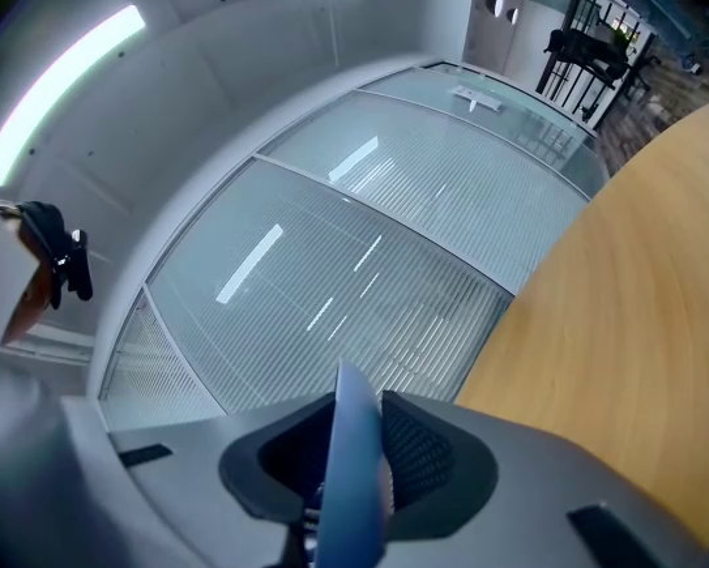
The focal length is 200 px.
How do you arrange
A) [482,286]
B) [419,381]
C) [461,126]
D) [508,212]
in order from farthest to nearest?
[461,126], [508,212], [482,286], [419,381]

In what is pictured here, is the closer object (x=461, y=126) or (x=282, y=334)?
(x=282, y=334)

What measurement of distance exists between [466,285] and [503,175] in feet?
2.514

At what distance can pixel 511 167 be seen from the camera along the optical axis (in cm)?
90.1

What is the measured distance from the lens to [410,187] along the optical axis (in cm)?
89.5

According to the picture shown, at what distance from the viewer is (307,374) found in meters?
0.678

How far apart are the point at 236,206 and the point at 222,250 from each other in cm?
27.7

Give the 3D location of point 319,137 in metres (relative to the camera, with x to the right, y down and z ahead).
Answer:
(-0.238, -0.958, 1.133)

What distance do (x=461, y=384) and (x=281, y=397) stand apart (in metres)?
0.670

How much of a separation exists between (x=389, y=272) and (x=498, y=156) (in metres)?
1.083

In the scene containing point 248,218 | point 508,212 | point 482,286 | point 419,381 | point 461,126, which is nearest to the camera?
point 419,381

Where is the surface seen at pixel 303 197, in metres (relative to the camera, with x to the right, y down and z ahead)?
(-0.260, -0.439, 0.956)

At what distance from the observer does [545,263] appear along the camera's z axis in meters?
0.475

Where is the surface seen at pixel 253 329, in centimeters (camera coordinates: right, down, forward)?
(-42.0, 18.5, 76.1)

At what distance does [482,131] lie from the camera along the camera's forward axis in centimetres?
104.1

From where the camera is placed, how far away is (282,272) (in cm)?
82.9

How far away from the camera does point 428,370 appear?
62.9cm

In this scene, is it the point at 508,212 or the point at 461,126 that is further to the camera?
the point at 461,126

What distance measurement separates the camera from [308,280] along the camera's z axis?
80.1 cm

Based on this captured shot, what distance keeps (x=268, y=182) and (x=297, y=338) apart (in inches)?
35.60

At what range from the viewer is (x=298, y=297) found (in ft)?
2.566

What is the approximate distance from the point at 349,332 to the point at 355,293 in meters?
0.153

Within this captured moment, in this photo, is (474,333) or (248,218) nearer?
(474,333)
